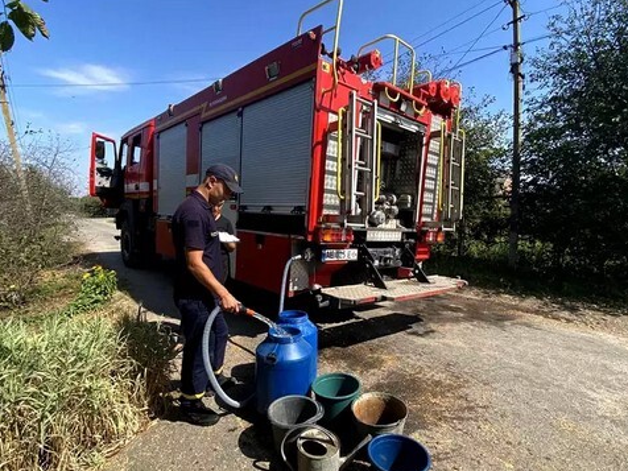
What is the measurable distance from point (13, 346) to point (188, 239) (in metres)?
1.23

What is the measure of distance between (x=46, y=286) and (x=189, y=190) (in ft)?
9.32

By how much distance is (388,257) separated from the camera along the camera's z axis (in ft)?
17.7

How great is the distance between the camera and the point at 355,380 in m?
3.12

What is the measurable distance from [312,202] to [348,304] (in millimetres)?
1169

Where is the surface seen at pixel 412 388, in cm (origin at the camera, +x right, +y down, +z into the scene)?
(91, 142, 370)

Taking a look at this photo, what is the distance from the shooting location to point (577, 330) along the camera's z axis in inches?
229

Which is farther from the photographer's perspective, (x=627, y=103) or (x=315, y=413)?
(x=627, y=103)

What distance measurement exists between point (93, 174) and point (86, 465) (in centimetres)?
887

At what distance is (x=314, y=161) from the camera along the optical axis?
442 cm

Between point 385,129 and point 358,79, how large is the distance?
1017mm

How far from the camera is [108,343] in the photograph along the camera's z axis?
2820mm

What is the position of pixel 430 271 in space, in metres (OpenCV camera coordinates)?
(3.00, 0.92, 10.34)

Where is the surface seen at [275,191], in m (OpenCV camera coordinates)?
(-0.47, -0.53, 4.93)

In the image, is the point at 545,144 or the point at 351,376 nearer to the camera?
the point at 351,376

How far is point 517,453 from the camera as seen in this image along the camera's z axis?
2.77 metres

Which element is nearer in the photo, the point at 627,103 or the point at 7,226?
the point at 7,226

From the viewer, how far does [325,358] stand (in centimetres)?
438

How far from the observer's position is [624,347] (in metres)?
5.10

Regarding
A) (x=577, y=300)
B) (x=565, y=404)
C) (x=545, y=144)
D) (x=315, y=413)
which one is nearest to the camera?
(x=315, y=413)

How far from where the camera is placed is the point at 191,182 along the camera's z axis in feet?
22.2

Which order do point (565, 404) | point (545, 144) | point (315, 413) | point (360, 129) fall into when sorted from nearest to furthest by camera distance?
point (315, 413)
point (565, 404)
point (360, 129)
point (545, 144)

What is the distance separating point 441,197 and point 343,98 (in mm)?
2220
